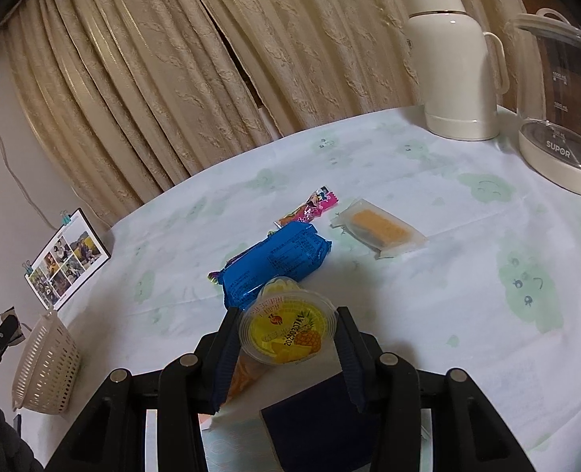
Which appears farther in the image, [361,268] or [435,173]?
[435,173]

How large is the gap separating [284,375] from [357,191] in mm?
193

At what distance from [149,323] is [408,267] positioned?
25.6cm

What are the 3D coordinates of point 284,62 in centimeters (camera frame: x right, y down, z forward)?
(-1.5, -51.0, 58.4)

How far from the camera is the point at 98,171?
870 millimetres

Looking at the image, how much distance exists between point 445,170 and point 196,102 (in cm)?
85.0

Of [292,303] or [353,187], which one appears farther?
[353,187]

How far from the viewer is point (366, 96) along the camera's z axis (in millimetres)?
680

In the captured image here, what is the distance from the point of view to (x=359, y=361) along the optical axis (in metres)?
0.075

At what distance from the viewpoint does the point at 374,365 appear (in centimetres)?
7.2

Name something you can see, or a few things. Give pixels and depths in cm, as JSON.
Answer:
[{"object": "blue packet", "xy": [275, 259], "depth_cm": 19.0}, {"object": "pineapple jelly cup", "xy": [287, 331], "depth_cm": 10.8}, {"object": "table", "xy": [428, 299], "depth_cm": 13.4}]

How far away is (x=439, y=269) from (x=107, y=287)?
475 mm

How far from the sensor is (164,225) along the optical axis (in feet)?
1.344

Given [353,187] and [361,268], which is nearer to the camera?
[361,268]

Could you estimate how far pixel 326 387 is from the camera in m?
0.104

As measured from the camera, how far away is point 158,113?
0.676 m

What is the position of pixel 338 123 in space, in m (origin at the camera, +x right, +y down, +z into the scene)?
(0.080, -0.192, 0.380)

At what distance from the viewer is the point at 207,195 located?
41.4cm
